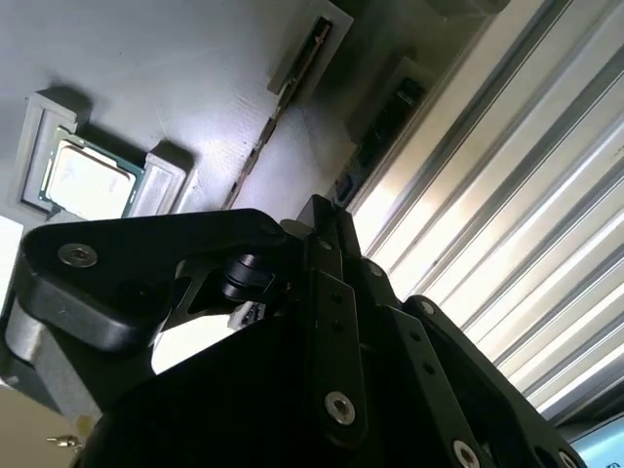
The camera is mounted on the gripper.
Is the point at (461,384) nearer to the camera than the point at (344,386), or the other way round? The point at (344,386).
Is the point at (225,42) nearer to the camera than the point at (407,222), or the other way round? The point at (225,42).
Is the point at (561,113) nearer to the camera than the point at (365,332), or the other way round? The point at (365,332).
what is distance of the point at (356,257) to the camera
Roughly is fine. 5 inches.
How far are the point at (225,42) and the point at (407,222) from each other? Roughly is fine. 5 inches.
